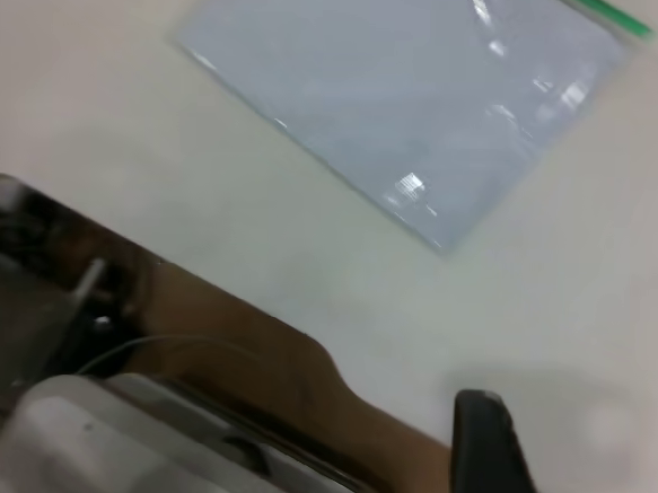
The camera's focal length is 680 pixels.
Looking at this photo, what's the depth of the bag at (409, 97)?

57.1 cm

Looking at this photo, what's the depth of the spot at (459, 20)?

57.3 cm

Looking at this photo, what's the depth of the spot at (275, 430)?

55.5 cm

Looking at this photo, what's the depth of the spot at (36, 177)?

61.6 cm

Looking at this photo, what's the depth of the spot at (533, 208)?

54.6 cm

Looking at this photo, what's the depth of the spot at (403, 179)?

56.3 cm

